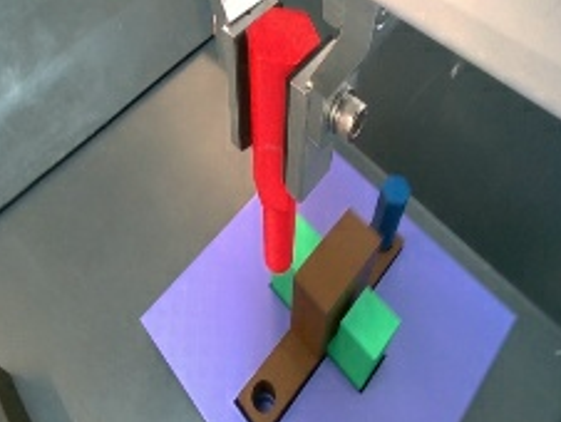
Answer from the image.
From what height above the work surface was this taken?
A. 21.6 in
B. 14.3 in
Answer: B
